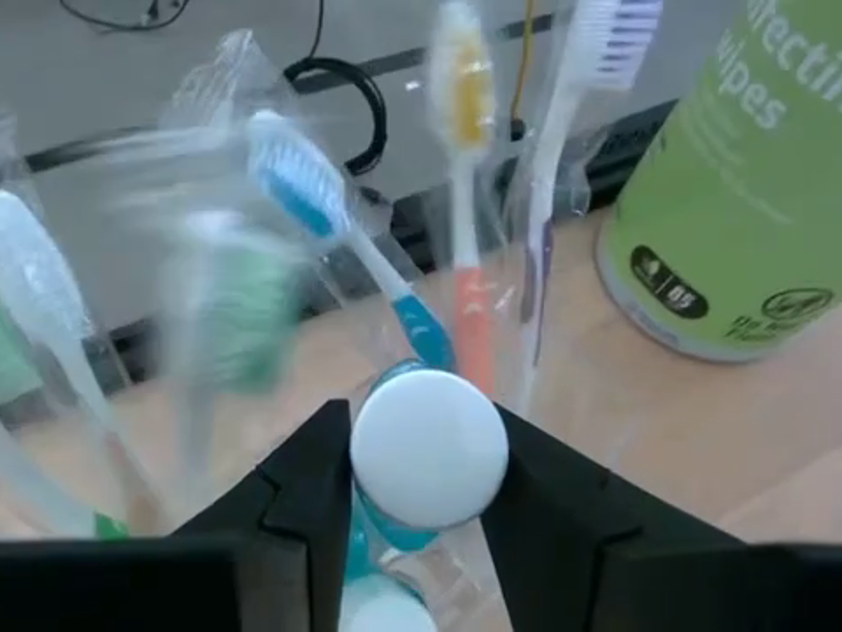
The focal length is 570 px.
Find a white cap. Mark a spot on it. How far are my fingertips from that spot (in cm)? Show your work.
Where the fingertips would meet: at (411, 421), depth ≈ 11.0 cm
White cap: at (430, 450), depth ≈ 8.4 cm
Forward = object depth − fingertip depth = 8.4 − 11.0 = -2.6 cm
Right of the fingertips ≈ 0.0 cm
Down from the fingertips ≈ 0.0 cm
Distance = √(forward² + right² + down²) = √((-2.6)² + 0.0² + 0.0²) = 2.6 cm
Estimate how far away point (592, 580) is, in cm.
6.2
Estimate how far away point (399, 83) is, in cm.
161.9
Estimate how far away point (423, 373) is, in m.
0.087
